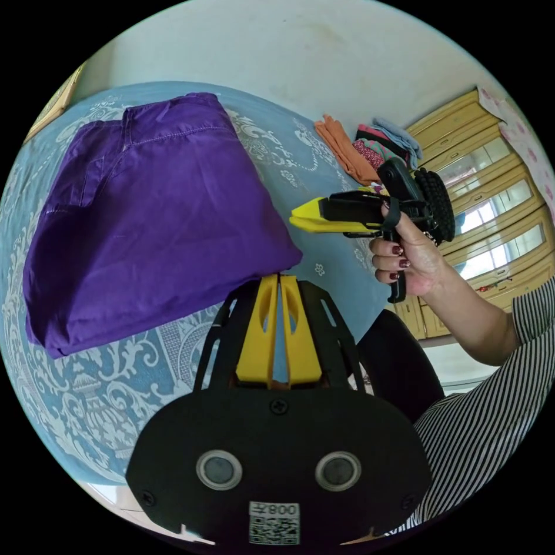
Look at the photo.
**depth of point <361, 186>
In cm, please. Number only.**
81.6

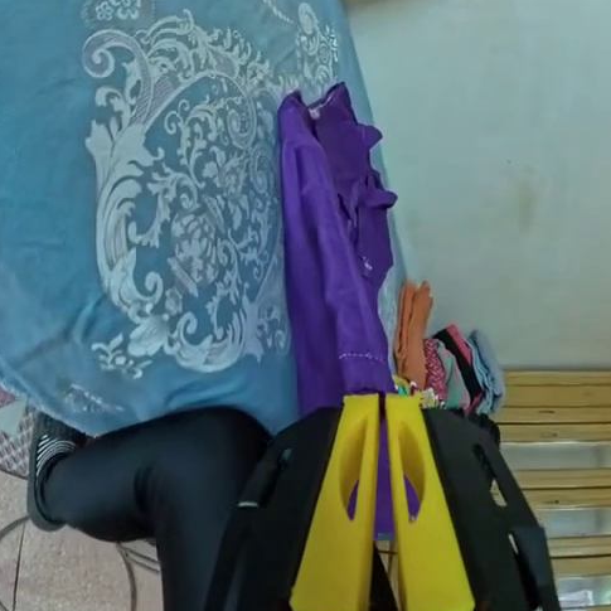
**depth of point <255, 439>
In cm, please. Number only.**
44.5

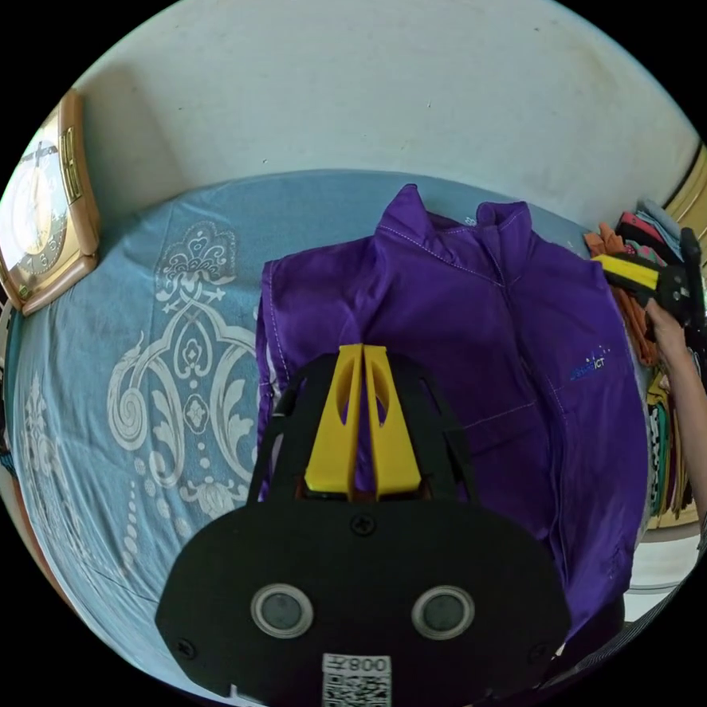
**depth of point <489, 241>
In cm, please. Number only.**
29.6

